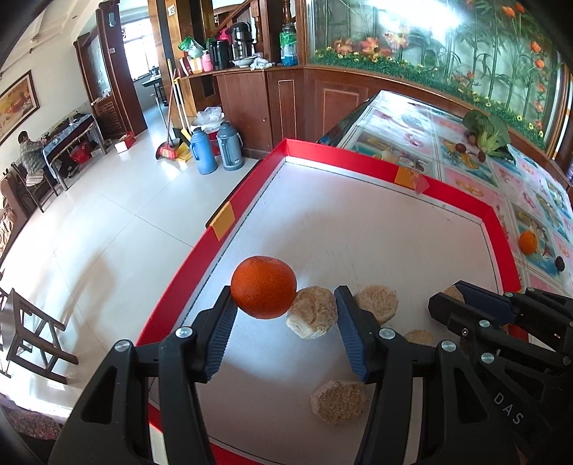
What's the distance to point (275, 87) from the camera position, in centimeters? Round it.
The camera is 115cm from point (275, 87).
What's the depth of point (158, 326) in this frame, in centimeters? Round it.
The depth is 10cm.
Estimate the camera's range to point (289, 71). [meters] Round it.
1.08m or so.
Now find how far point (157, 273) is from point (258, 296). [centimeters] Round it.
~113cm
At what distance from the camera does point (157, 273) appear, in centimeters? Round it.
The camera is 101cm from point (157, 273).
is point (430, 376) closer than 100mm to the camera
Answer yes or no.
yes
